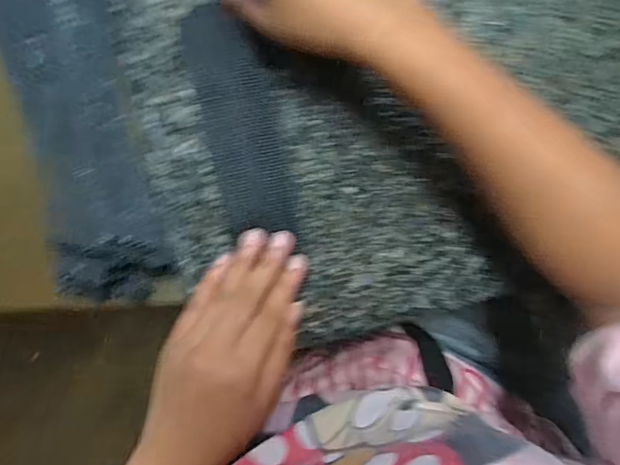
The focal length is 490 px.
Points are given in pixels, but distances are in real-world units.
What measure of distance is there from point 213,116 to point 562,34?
0.858 feet

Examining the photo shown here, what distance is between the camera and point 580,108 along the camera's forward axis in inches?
13.54

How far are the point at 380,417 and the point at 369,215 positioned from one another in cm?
14.7

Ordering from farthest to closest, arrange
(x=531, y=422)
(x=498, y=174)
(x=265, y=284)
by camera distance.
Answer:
1. (x=531, y=422)
2. (x=265, y=284)
3. (x=498, y=174)

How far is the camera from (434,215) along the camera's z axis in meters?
0.337

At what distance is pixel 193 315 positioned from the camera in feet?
1.035

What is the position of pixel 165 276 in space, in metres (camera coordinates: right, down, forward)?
(-0.093, 0.028, 0.333)

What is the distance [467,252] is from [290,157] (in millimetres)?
142

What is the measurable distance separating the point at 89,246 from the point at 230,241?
0.082 metres

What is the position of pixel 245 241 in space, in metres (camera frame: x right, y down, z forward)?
(-0.041, 0.006, 0.326)

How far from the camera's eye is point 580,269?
0.873ft

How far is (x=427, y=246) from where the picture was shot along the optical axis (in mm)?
338

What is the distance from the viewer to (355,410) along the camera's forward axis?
1.149 ft

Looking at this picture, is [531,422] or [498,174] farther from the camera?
[531,422]

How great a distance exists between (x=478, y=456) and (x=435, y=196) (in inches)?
6.58

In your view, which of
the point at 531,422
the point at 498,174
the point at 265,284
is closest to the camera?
the point at 498,174

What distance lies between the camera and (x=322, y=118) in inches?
13.19

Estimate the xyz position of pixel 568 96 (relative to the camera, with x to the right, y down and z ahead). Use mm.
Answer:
(192, -101, 344)

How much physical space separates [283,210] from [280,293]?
2.24 inches

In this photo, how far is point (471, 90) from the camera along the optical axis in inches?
10.50

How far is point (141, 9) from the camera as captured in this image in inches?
13.00

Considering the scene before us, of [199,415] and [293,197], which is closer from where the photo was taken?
[199,415]

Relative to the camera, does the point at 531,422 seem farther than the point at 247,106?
Yes
